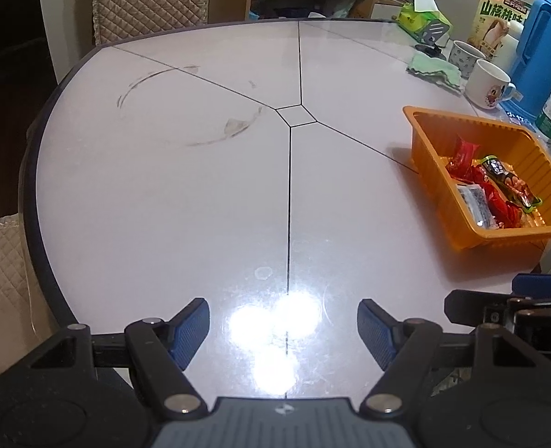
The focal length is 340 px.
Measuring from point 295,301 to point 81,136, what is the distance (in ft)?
1.150

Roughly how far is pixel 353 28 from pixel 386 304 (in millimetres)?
721

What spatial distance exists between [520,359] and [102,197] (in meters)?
0.385

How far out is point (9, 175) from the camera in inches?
48.42

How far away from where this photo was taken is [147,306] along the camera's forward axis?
0.935ft

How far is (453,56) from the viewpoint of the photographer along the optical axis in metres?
0.668

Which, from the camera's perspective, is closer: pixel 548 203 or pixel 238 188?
pixel 238 188

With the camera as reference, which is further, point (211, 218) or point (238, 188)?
point (238, 188)

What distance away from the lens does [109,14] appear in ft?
3.086

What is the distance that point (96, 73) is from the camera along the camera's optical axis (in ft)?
1.641

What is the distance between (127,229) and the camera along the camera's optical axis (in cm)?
32.8

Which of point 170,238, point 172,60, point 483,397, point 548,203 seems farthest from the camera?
point 172,60

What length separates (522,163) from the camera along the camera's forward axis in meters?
0.461

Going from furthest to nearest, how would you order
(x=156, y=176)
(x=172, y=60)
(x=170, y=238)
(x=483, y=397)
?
(x=172, y=60)
(x=156, y=176)
(x=170, y=238)
(x=483, y=397)

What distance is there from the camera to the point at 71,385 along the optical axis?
0.193ft

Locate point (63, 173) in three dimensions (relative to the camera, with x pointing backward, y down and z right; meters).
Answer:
(-0.361, -0.062, -0.260)

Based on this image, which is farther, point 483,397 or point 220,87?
point 220,87

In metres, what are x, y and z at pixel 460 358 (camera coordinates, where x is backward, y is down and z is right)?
(-0.080, 0.037, 0.051)

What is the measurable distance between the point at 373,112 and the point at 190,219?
0.340m

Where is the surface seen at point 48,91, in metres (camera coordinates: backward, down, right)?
(-1.616, -0.785, -1.362)

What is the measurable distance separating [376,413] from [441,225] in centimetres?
37.7

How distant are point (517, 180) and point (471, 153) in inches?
3.55

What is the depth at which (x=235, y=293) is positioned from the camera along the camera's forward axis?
11.98 inches
